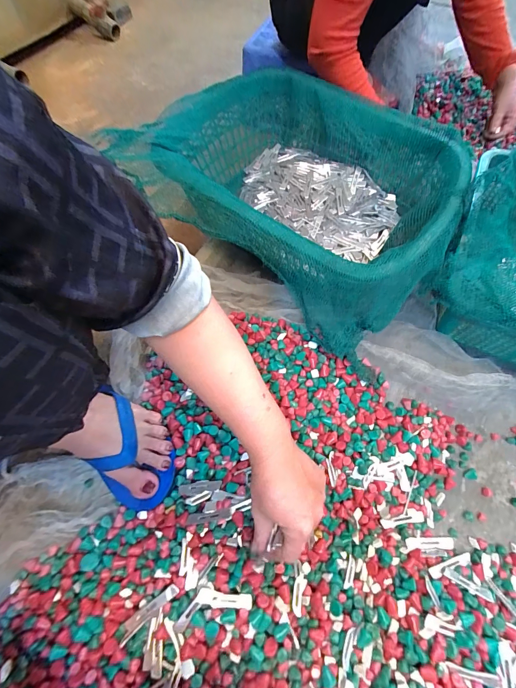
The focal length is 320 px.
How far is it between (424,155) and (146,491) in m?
0.677

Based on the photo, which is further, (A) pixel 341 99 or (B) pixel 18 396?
(A) pixel 341 99

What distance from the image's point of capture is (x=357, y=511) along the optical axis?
0.410 meters

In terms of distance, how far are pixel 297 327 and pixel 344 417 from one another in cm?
16.2

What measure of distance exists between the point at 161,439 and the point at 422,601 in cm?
36.8

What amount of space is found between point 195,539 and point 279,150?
2.237 feet

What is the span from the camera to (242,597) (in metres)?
0.375

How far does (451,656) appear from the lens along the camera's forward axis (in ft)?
1.116

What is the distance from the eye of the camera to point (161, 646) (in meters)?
0.391

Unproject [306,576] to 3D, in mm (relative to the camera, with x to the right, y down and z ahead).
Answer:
(60, 268, 391)

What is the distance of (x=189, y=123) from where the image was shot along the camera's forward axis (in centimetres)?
54.3

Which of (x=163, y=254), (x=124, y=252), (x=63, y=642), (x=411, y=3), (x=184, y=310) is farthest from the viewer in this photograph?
(x=411, y=3)

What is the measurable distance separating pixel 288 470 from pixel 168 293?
0.679 feet

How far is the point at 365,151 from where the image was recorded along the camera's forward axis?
0.582m

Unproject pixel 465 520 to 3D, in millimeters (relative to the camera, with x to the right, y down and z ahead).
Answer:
(276, 231, 417)

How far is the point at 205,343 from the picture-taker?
31.5 cm

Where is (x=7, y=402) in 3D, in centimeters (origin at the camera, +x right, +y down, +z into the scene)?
(-13.2, 3.0, 18.9)

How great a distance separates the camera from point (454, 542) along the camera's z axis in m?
0.406

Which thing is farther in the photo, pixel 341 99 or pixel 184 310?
pixel 341 99

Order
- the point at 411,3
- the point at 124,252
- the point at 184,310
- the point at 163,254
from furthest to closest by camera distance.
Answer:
the point at 411,3 → the point at 184,310 → the point at 163,254 → the point at 124,252

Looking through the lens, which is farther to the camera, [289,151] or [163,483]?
[289,151]

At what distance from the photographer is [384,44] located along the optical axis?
2.451ft

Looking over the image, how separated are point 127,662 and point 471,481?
1.514 ft
